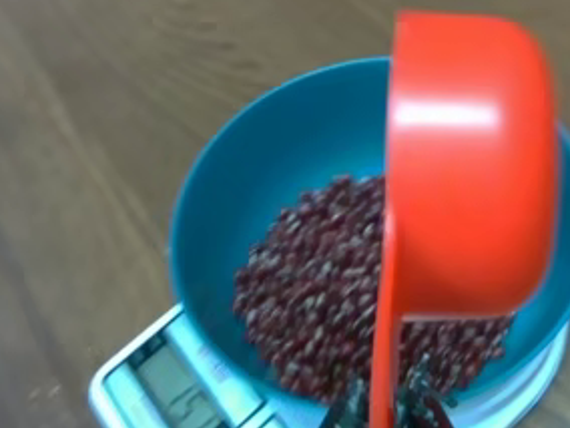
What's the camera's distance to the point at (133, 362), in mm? 337
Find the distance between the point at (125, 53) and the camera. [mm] 504
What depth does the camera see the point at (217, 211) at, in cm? 29.9
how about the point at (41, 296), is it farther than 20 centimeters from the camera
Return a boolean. true
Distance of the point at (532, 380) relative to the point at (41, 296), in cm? 26.9
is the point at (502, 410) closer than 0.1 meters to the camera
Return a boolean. false
